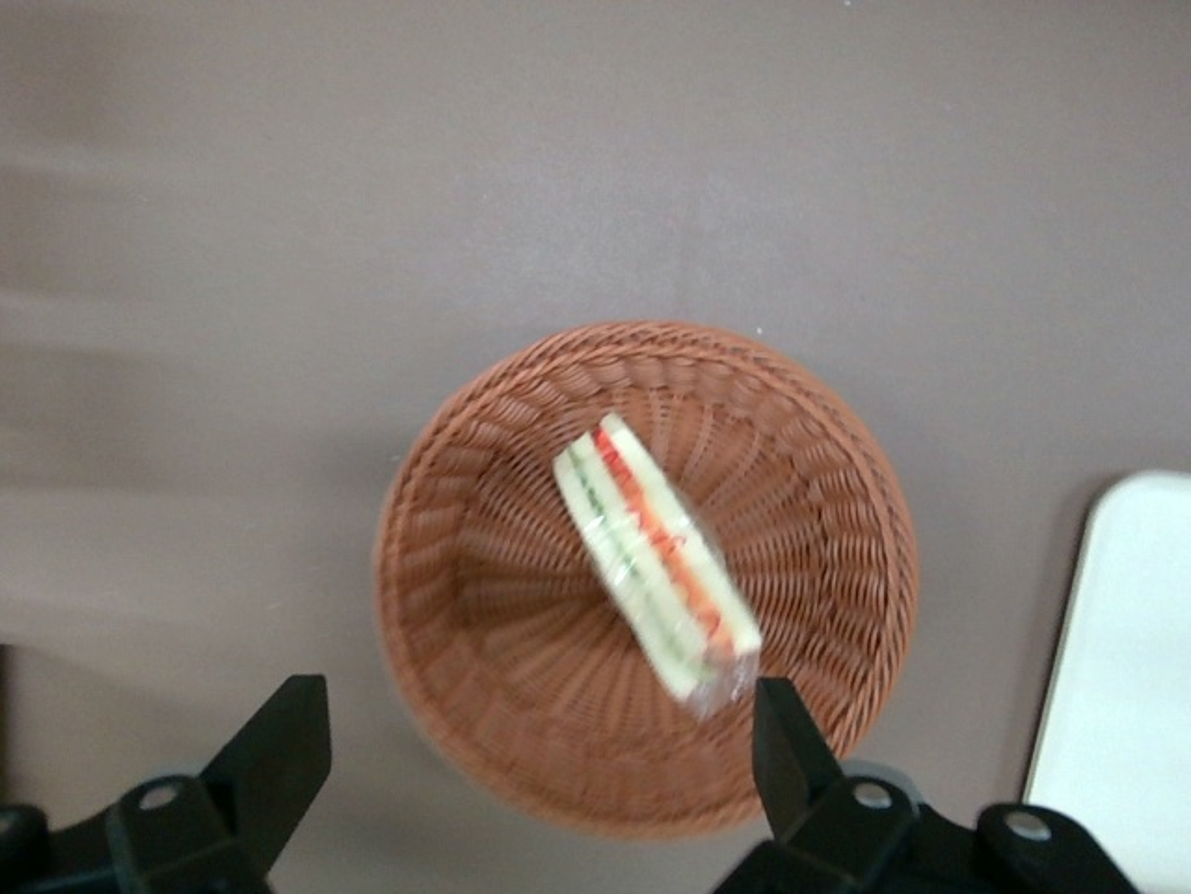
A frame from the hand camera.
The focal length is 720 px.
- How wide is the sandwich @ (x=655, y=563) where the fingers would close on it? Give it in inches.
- 2.0 in or so.
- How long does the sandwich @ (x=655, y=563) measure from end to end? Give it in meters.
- Probably 0.158 m.
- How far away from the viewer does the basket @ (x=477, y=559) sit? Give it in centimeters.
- 43.3 cm.
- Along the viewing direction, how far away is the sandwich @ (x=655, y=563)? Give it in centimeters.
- I'd estimate 34.3 cm.
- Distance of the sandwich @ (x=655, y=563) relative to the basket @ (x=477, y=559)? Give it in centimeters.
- roughly 13.5 cm
